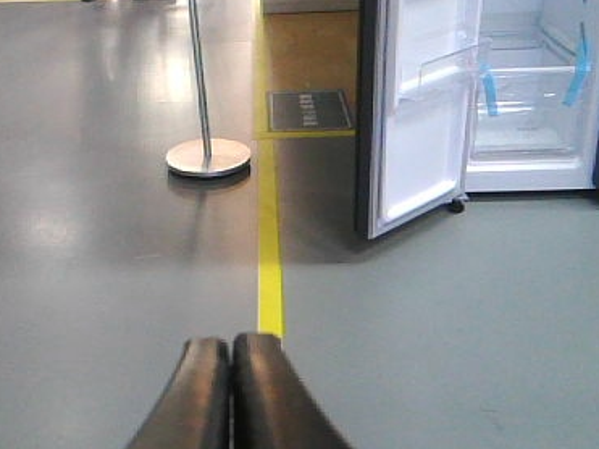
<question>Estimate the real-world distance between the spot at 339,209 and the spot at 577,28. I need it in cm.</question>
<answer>78.9 centimetres.</answer>
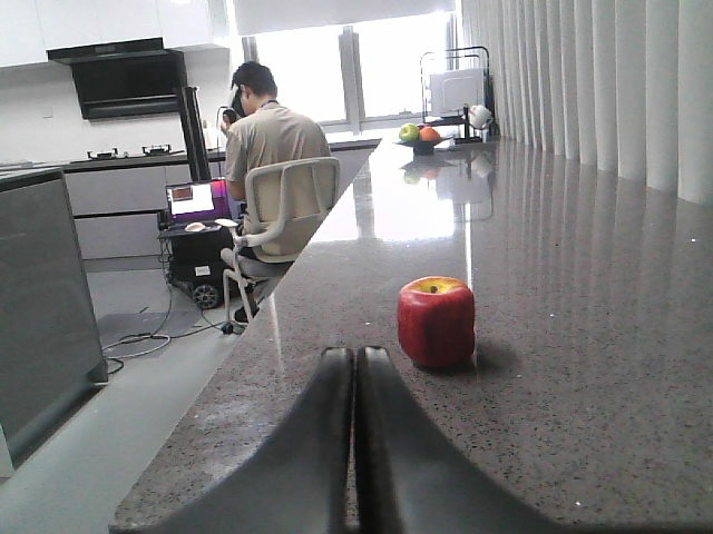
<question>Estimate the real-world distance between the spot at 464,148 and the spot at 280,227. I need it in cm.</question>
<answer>86.6 centimetres.</answer>
